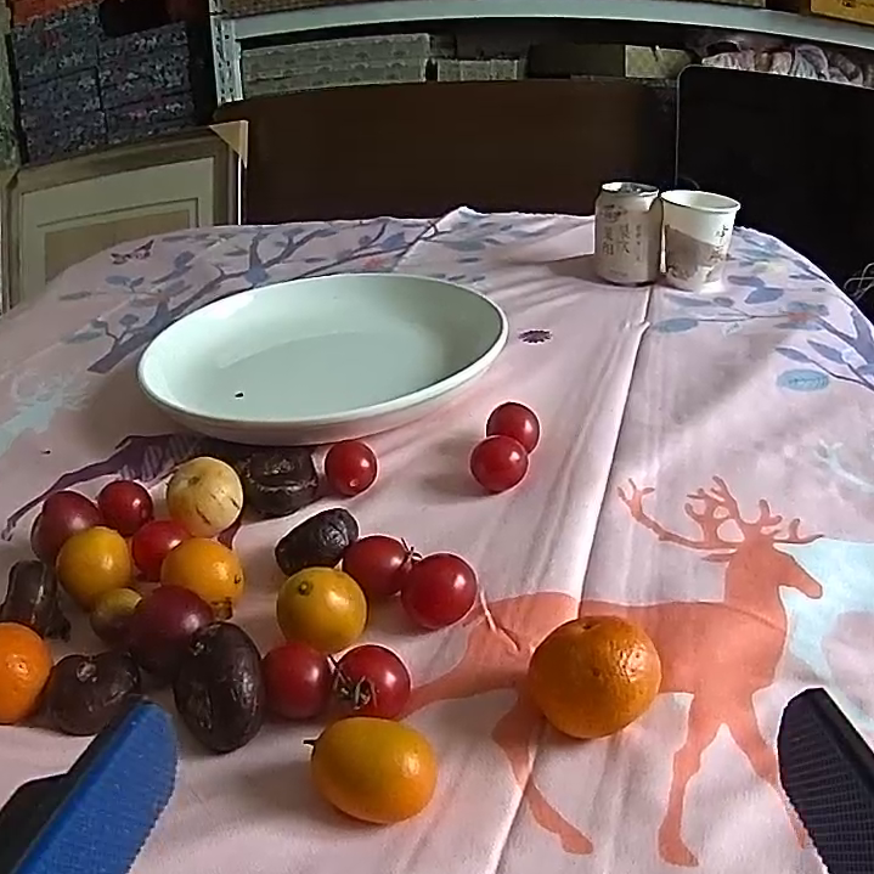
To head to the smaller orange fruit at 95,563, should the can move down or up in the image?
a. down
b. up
a

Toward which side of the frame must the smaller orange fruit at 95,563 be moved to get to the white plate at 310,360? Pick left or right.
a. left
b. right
b

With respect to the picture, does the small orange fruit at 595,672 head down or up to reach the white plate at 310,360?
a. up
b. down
a

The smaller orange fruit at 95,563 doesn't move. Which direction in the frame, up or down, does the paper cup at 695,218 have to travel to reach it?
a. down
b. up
a

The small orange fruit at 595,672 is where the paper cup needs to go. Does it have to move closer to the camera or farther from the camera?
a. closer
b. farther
a

